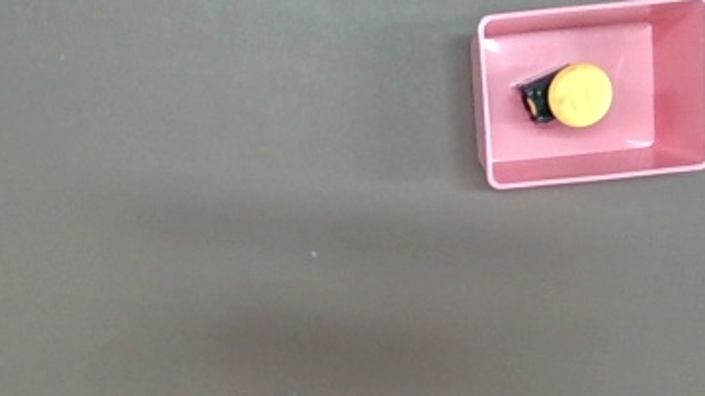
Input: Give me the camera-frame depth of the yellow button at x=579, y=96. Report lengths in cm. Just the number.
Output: 46.2
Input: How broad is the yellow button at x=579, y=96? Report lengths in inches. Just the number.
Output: 1.6
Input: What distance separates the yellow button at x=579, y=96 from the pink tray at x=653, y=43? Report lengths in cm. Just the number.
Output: 11.3
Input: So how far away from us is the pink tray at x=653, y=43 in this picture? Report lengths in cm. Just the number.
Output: 52.9
